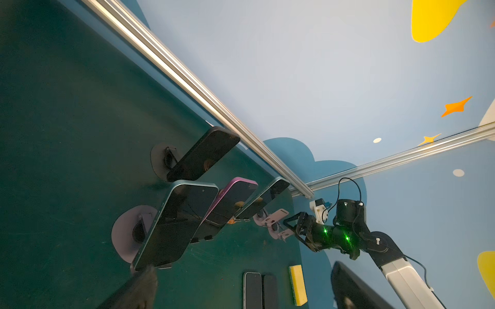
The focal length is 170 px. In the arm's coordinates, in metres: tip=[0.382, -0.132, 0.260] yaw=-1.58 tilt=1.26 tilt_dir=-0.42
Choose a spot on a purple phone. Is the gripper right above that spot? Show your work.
Purple phone: at (229, 201)
Where the gripper would land: (90, 288)
Offset right in the image ≈ 0.110 m
Offset up in the image ≈ 0.112 m
Image right, in the arm's axes = (cos(yaw), sin(yaw)) = (cos(-1.58), sin(-1.58)) = (-0.009, -1.000)
Image up, in the arm's axes = (-sin(yaw), cos(yaw)) = (1.000, -0.009)
Move = offset right × image right + offset up × image up = 0.110 × (-0.009, -1.000) + 0.112 × (1.000, -0.009) = (0.111, -0.111) m
Goal = tip + move = (0.382, -0.132) + (0.111, -0.111) = (0.493, -0.243) m
Distance to move = √(0.111² + (-0.111)²) = 0.157 m
Lined up (within 0.02 m)? 0.157 ≥ 0.02, so no
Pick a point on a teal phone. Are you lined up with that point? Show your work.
Teal phone: at (189, 196)
Where the gripper would land: (90, 288)
Offset right in the image ≈ 0.029 m
Offset up in the image ≈ 0.086 m
Image right, in the arm's axes = (cos(yaw), sin(yaw)) = (cos(-1.58), sin(-1.58)) = (-0.009, -1.000)
Image up, in the arm's axes = (-sin(yaw), cos(yaw)) = (1.000, -0.009)
Move = offset right × image right + offset up × image up = 0.029 × (-0.009, -1.000) + 0.086 × (1.000, -0.009) = (0.086, -0.030) m
Goal = tip + move = (0.382, -0.132) + (0.086, -0.030) = (0.468, -0.162) m
Distance to move = √(0.086² + (-0.030)²) = 0.091 m
Lined up (within 0.02 m)? 0.091 ≥ 0.02, so no
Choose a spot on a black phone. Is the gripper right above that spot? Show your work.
Black phone: at (219, 139)
Where the gripper would land: (90, 288)
Offset right in the image ≈ 0.056 m
Offset up in the image ≈ 0.188 m
Image right, in the arm's axes = (cos(yaw), sin(yaw)) = (cos(-1.58), sin(-1.58)) = (-0.009, -1.000)
Image up, in the arm's axes = (-sin(yaw), cos(yaw)) = (1.000, -0.009)
Move = offset right × image right + offset up × image up = 0.056 × (-0.009, -1.000) + 0.188 × (1.000, -0.009) = (0.187, -0.058) m
Goal = tip + move = (0.382, -0.132) + (0.187, -0.058) = (0.569, -0.190) m
Distance to move = √(0.187² + (-0.058)²) = 0.196 m
Lined up (within 0.02 m)? 0.196 ≥ 0.02, so no
